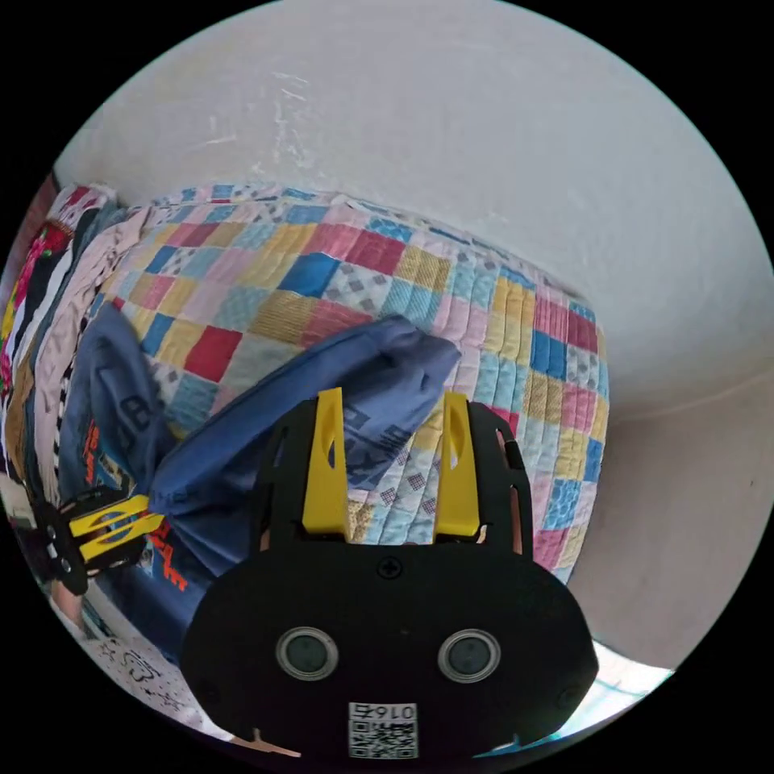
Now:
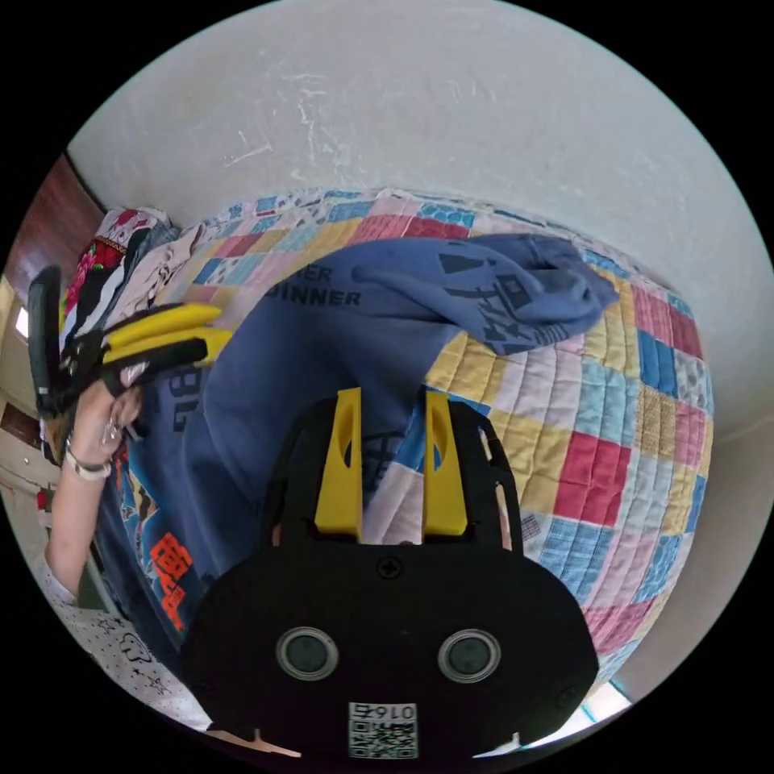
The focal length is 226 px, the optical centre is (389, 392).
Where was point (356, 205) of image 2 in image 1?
[312, 210]
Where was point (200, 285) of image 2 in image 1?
[153, 274]
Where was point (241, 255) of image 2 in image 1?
[197, 245]
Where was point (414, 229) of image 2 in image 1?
[360, 242]
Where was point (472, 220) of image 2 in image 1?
[410, 236]
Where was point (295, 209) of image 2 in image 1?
[251, 201]
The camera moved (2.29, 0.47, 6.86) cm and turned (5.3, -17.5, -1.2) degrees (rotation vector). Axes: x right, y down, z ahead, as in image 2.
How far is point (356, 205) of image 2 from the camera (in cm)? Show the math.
Same point in image 1: (312, 210)
Lens distortion: too large to triangulate
Depth by eye ≈ 26.1 cm
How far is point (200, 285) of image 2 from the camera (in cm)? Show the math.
Same point in image 1: (153, 274)
Lens distortion: too large to triangulate
Depth by eye ≈ 30.6 cm
